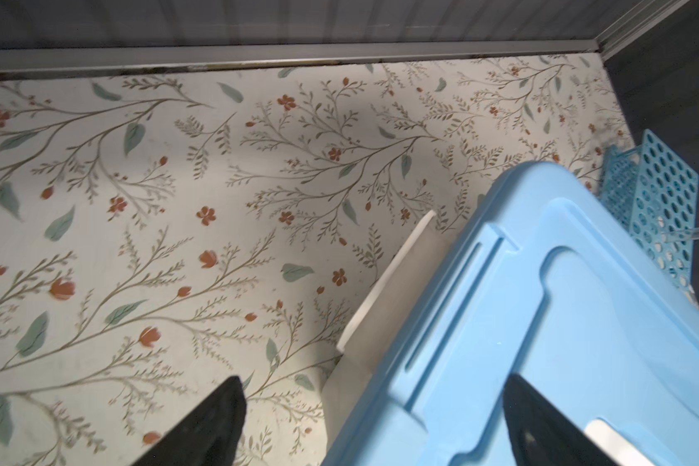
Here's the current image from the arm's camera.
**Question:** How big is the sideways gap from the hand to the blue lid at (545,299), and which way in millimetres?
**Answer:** right 98

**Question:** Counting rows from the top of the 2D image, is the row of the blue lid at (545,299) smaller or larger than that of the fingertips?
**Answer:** smaller

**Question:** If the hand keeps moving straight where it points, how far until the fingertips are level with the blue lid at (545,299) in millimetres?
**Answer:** 61

